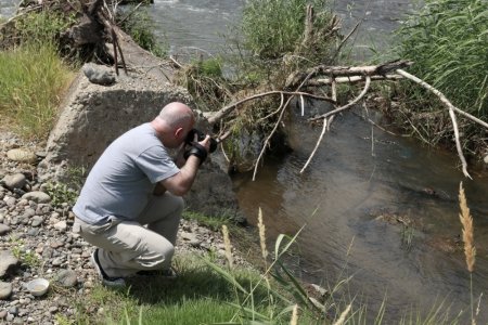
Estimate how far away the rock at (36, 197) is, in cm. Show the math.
Edge pixels: (22, 195), (50, 199)
Physical span ≈ 21.9 cm
Span in the image = √((50 - 22)² + (199 - 195)²) = 28 px
Focal length ≈ 700 px
Depth = focal length · physical span / span in the image = 700 · 21.9 / 28 = 547.5 cm
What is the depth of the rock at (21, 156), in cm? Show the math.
Edge pixels: (6, 153), (37, 157)
Physical span ≈ 25.9 cm
Span in the image = √((37 - 6)² + (157 - 153)²) = 31 px
Depth = focal length · physical span / span in the image = 700 · 25.9 / 31 = 584.8 cm
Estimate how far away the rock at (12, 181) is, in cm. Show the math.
Edge pixels: (1, 182), (26, 180)
Physical span ≈ 19.5 cm
Span in the image = √((26 - 1)² + (182 - 180)²) = 25 px
Depth = focal length · physical span / span in the image = 700 · 19.5 / 25 = 546.0 cm
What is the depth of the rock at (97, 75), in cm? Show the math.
Edge pixels: (82, 70), (116, 78)
Physical span ≈ 28.7 cm
Span in the image = √((116 - 82)² + (78 - 70)²) = 35 px
Depth = focal length · physical span / span in the image = 700 · 28.7 / 35 = 574.0 cm
